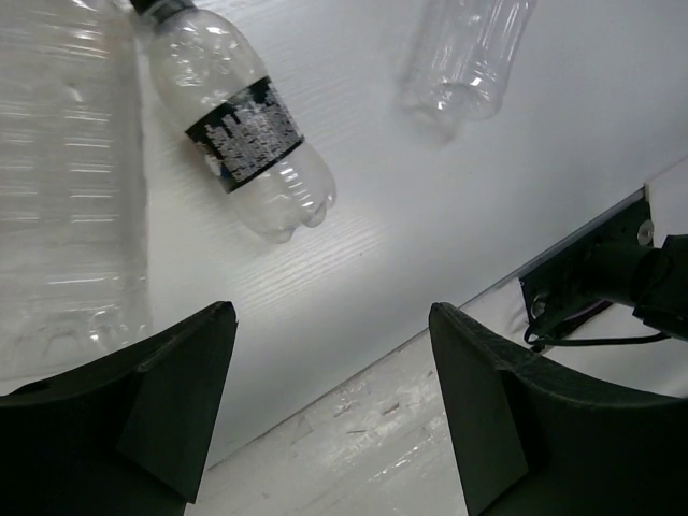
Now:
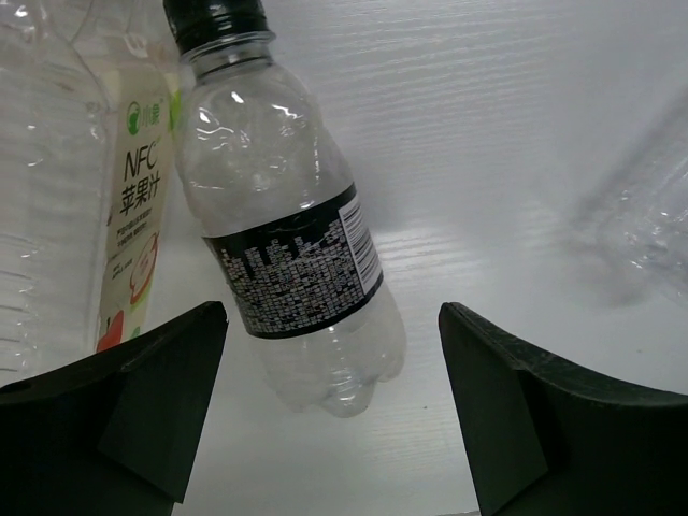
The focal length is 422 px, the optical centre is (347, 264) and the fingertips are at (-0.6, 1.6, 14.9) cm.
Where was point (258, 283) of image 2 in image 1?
[236, 139]
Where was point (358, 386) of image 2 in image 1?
[315, 201]
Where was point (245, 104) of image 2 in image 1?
[194, 30]
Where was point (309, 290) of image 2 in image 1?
[268, 134]
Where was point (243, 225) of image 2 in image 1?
[215, 103]
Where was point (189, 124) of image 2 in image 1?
[162, 50]
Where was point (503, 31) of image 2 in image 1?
out of view
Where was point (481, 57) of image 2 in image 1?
out of view
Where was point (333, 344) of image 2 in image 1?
[292, 171]
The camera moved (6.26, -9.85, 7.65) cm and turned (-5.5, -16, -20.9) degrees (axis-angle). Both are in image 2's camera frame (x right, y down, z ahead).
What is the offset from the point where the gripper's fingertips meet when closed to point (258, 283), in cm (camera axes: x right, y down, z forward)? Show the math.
Same point in image 1: (236, 139)
Lens distortion: small
Without the rotation = (236, 139) rotated by (5.5, 16, 20.9) degrees = (412, 86)
Parallax in y = 86 - 283 = -197 px
Pixels from centre = 86 - 264 = -178 px
Depth = (focal length × move down - pixels from centre × move ahead) / parallax = (422 × (-9.85) - (-178) × 7.65) / (-197) = (-4156.7 - (-1361.7)) / (-197) = -2795 / (-197) = 14.2 cm
Right of the camera = (x - centre x) × depth / focal length = (258 - 347) × 14.2 / 422 = -3.0 cm
Down from the camera = (y - centre y) × depth / focal length = (283 - 264) × 14.2 / 422 = 0.6 cm
Offset = (right, down, depth) - fingertips = (-3.0, 0.6, 14.2) - (-0.6, 1.6, 14.9) = (-2.4, -1.0, -0.7) cm
Between the fingers? maybe
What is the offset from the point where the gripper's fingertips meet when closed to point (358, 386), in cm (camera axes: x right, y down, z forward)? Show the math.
Same point in image 1: (315, 201)
Lens distortion: small
Without the rotation = (315, 201) rotated by (5.5, 16, 20.9) degrees = (466, 172)
Parallax in y = 172 - 386 = -214 px
Pixels from centre = 172 - 264 = -92 px
Depth = (focal length × move down - pixels from centre × move ahead) / parallax = (422 × (-9.85) - (-92) × 7.65) / (-214) = (-4156.7 - (-703.8)) / (-214) = -3452.9 / (-214) = 16.1 cm
Right of the camera = (x - centre x) × depth / focal length = (358 - 347) × 16.1 / 422 = 0.4 cm
Down from the camera = (y - centre y) × depth / focal length = (386 - 264) × 16.1 / 422 = 4.7 cm
Offset = (right, down, depth) - fingertips = (0.4, 4.7, 16.1) - (-0.6, 1.6, 14.9) = (1.0, 3.1, 1.2) cm
Between the fingers? no
